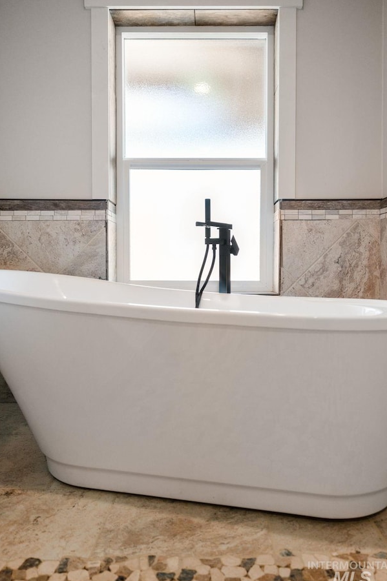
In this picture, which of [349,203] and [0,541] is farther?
[349,203]

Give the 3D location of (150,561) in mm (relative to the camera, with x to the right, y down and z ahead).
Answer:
(-105, 668, 1100)

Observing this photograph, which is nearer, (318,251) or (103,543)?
(103,543)

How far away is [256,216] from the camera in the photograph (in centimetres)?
259

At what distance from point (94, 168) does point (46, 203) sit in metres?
0.31

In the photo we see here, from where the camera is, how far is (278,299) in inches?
73.1

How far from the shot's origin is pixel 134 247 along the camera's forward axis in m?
2.60

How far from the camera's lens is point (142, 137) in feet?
8.49

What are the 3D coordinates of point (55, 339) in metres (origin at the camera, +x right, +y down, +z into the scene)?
(-0.40, 0.14, 1.31)

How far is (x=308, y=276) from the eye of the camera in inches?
93.0

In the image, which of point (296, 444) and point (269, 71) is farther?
point (269, 71)

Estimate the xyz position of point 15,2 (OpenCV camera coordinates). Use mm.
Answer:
(-926, -1503, 2373)

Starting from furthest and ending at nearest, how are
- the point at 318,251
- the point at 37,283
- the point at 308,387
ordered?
the point at 318,251 > the point at 37,283 > the point at 308,387

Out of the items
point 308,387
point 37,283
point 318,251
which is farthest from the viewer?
point 318,251

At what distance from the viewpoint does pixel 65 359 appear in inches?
51.9

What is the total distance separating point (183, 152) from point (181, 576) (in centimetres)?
211

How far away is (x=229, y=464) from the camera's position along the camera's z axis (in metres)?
1.30

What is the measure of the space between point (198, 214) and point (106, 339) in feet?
4.79

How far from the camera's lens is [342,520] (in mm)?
1279

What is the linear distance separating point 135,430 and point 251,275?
1.44 metres

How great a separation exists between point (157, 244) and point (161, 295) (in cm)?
61

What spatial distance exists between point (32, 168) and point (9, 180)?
0.46ft

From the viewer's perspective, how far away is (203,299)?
79.0 inches
